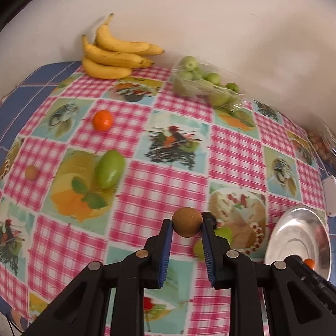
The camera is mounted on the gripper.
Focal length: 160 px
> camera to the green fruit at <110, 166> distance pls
~19.8 cm
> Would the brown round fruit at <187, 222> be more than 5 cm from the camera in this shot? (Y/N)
Y
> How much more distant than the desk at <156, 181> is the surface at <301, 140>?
~14.0 cm
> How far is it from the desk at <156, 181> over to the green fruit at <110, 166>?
~7.1 cm
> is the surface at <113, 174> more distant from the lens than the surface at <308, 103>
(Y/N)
N
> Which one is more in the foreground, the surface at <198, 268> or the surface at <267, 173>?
the surface at <198, 268>
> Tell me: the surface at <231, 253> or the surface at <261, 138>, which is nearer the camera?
the surface at <231, 253>
